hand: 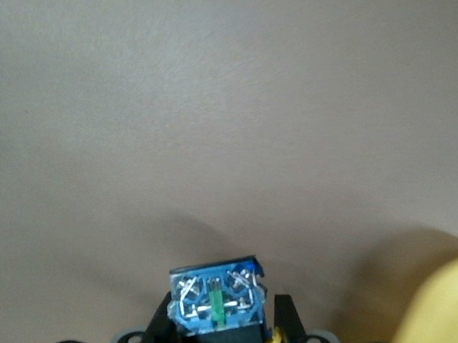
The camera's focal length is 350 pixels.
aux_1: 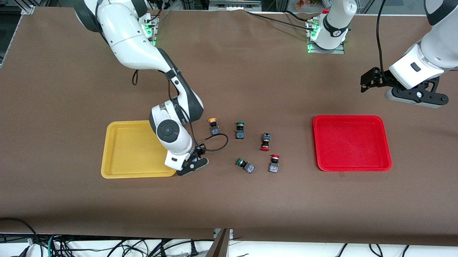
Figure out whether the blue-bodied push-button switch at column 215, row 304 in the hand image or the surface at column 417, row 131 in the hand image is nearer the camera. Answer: The blue-bodied push-button switch at column 215, row 304 in the hand image
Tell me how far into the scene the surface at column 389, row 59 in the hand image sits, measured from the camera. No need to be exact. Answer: 17 cm
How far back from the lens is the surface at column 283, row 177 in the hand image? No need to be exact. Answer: 18 cm
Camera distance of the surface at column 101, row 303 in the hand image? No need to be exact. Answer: 19 cm
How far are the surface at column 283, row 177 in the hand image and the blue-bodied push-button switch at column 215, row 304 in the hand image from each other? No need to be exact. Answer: 8 cm
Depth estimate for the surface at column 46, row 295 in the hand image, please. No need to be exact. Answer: 19 cm
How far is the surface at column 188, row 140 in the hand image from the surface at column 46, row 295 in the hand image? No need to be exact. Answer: 11 cm
